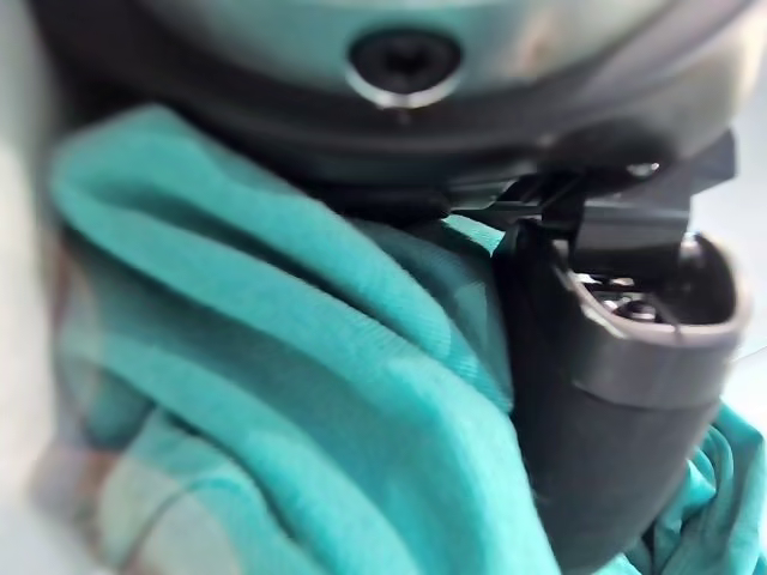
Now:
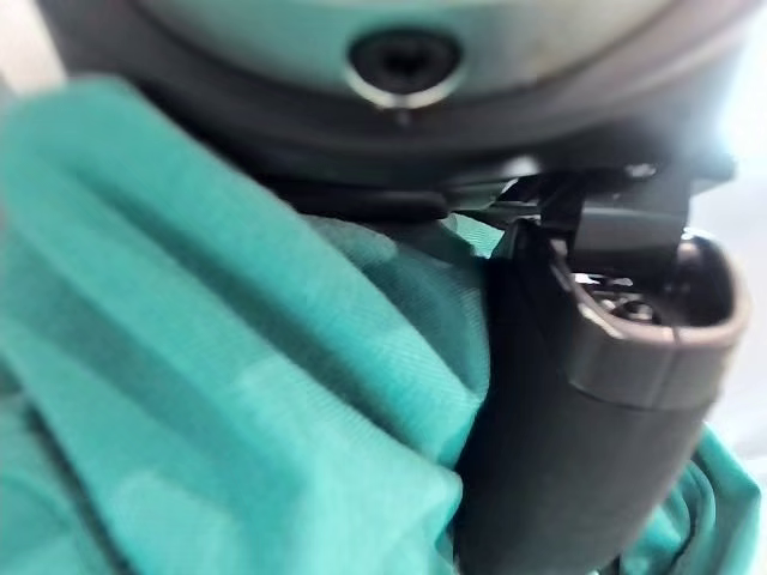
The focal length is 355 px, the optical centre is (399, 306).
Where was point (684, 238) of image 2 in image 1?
on the gripper
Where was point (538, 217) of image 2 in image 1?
on the gripper
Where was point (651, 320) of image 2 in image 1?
on the gripper
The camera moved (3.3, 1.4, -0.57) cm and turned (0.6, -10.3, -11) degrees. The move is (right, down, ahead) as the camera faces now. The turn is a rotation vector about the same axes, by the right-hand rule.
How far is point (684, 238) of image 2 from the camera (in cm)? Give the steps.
In image 1: it moves with the camera, so can't triangulate
Estimated depth ≈ 5.7 cm
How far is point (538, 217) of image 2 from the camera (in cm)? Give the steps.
In image 1: it moves with the camera, so can't triangulate
Estimated depth ≈ 6.5 cm
